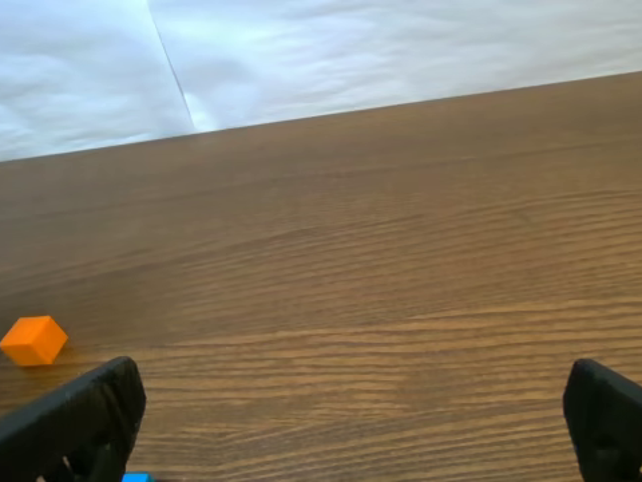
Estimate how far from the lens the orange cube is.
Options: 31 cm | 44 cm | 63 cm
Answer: 31 cm
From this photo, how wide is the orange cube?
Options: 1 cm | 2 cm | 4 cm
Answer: 4 cm
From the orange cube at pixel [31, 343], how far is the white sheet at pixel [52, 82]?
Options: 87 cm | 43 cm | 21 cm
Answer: 43 cm
